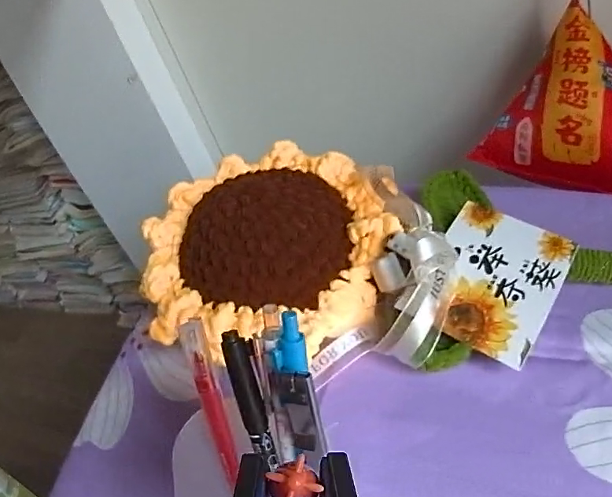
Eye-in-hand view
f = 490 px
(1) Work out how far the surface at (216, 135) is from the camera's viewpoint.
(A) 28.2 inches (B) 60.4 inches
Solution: A
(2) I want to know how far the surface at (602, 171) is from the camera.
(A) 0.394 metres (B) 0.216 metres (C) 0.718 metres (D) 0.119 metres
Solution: A
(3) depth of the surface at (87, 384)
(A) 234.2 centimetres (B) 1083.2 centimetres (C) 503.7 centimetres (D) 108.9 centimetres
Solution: D
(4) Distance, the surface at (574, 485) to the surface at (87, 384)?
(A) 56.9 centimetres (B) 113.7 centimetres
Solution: B
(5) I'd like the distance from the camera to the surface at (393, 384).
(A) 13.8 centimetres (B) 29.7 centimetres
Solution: B
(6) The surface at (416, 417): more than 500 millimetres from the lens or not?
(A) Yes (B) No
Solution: B
